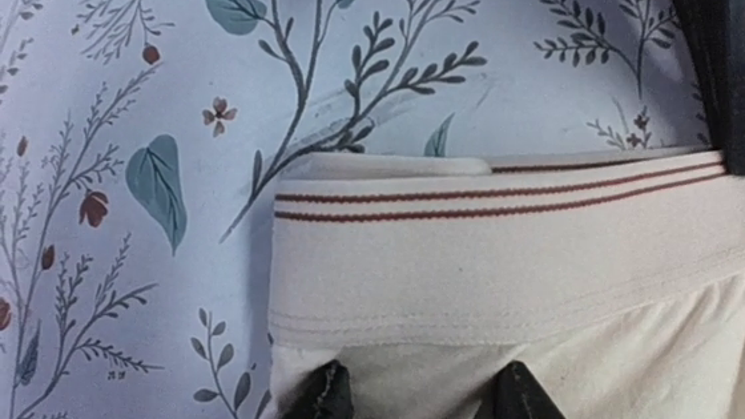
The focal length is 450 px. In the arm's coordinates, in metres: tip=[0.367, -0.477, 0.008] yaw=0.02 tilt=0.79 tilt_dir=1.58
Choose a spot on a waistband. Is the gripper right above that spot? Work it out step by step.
Waistband: at (397, 250)
Where the gripper would land: (423, 381)
Error right in the picture ≈ -0.005 m
Error up in the picture ≈ 0.029 m
Picture right, in the arm's axes = (cos(yaw), sin(yaw)) = (cos(0.02), sin(0.02)) = (1.000, 0.020)
Picture up, in the arm's axes = (-sin(yaw), cos(yaw)) = (-0.020, 1.000)
Move = error right * picture right + error up * picture up = -0.005 * (1.000, 0.020) + 0.029 * (-0.020, 1.000) = (-0.006, 0.029) m
Target = tip + move = (0.367, -0.477) + (-0.006, 0.029) = (0.361, -0.448) m
Distance to move = sqrt((-0.006)^2 + 0.029^2) = 0.030 m
Lined up (within 0.02 m)? 0.030 >= 0.02, so no
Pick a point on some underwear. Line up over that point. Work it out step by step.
Underwear: at (660, 285)
Where the gripper would land: (423, 381)
Error right in the picture ≈ 0.056 m
Error up in the picture ≈ 0.019 m
Picture right, in the arm's axes = (cos(yaw), sin(yaw)) = (cos(0.02), sin(0.02)) = (1.000, 0.020)
Picture up, in the arm's axes = (-sin(yaw), cos(yaw)) = (-0.020, 1.000)
Move = error right * picture right + error up * picture up = 0.056 * (1.000, 0.020) + 0.019 * (-0.020, 1.000) = (0.056, 0.020) m
Target = tip + move = (0.367, -0.477) + (0.056, 0.020) = (0.423, -0.457) m
Distance to move = sqrt(0.056^2 + 0.020^2) = 0.059 m
Lined up before moving (within 0.02 m)? 0.059 >= 0.02, so no
